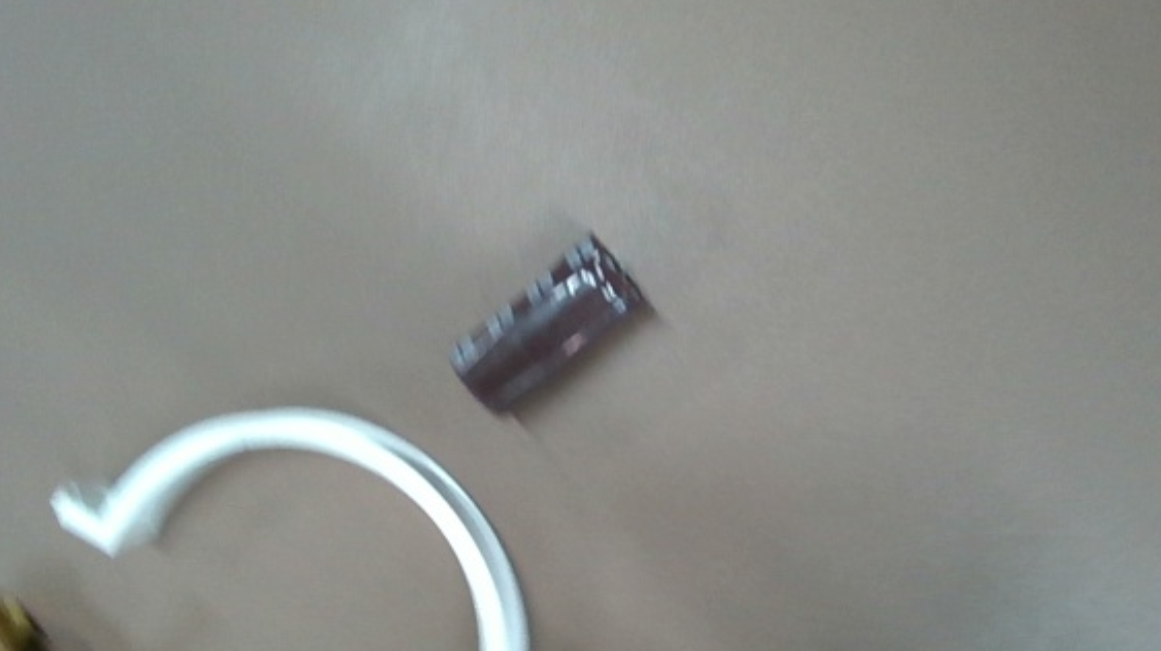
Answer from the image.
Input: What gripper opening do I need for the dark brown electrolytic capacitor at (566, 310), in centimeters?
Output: Roughly 2.6 cm.
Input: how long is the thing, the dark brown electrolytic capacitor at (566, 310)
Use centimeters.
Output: Roughly 6.1 cm.
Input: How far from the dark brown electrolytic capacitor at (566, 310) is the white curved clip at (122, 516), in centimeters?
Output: Roughly 17.6 cm.
